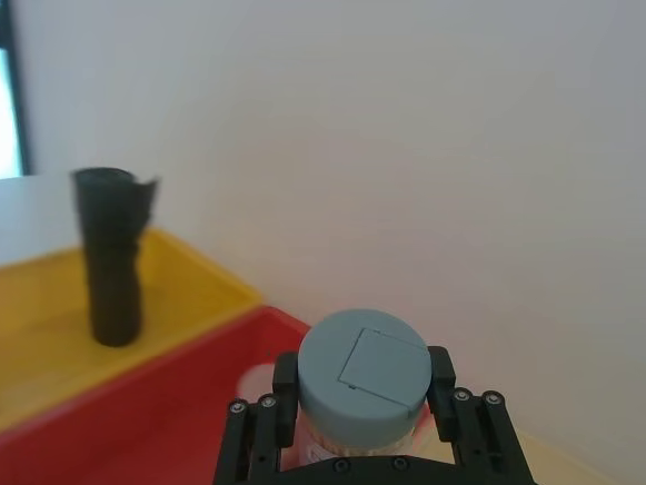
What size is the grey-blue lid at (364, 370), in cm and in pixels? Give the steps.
Actual size ~ 5.0 cm
Opposite edges: (364, 309), (364, 447)
Apparent size = 447 - 309 = 138 px
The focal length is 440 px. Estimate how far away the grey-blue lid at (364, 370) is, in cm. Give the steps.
Depth = focal length * actual size / apparent size = 440 * 5.0 / 138 = 15.9 cm
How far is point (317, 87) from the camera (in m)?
0.371
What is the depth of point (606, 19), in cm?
22.7
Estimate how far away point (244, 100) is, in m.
0.436
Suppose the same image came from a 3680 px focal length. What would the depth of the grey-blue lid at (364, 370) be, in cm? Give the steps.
Depth = focal length * actual size / apparent size = 3680 * 5.0 / 138 = 133.3 cm
